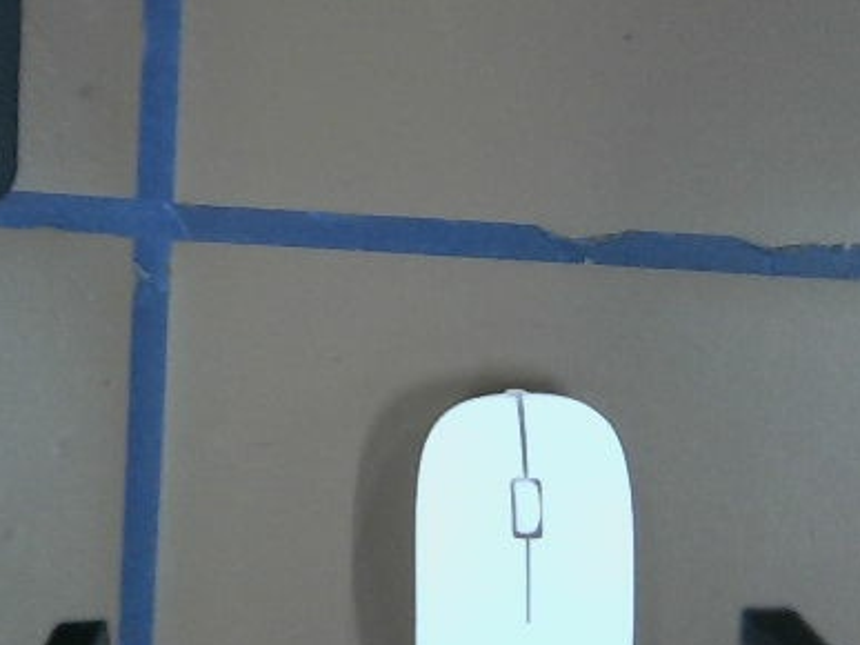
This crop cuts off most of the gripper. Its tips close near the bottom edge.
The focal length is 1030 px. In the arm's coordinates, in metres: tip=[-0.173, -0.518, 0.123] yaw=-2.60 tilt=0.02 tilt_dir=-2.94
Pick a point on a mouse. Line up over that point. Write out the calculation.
Mouse: pixel (523, 543)
Where the gripper would land: (379, 421)
Error right in the image ≈ 0.035 m
Error up in the image ≈ -0.027 m
Image right, in the arm's axes = (cos(yaw), sin(yaw)) = (cos(-2.60), sin(-2.60)) = (-0.857, -0.516)
Image up, in the arm's axes = (-sin(yaw), cos(yaw)) = (0.516, -0.857)
Move = error right * image right + error up * image up = 0.035 * (-0.857, -0.516) + (-0.027) * (0.516, -0.857) = (-0.044, 0.005) m
Target = tip + move = (-0.173, -0.518) + (-0.044, 0.005) = (-0.217, -0.513) m
Distance to move = sqrt((-0.044)^2 + 0.005^2) = 0.044 m
Already lined up (within 0.02 m)? 0.044 >= 0.02, so no
